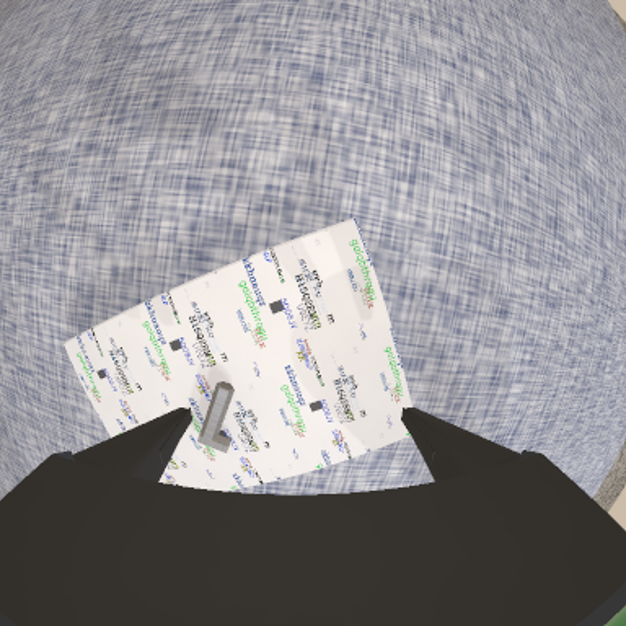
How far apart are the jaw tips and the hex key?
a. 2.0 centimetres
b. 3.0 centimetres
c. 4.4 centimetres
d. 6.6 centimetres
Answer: c
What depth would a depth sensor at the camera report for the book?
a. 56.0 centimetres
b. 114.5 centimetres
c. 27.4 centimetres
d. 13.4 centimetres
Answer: d
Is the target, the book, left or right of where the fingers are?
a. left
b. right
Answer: a
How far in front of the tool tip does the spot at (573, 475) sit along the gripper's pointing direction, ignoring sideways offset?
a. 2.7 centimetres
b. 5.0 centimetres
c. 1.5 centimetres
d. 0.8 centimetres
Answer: b
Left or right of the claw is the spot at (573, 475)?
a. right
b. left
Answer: a
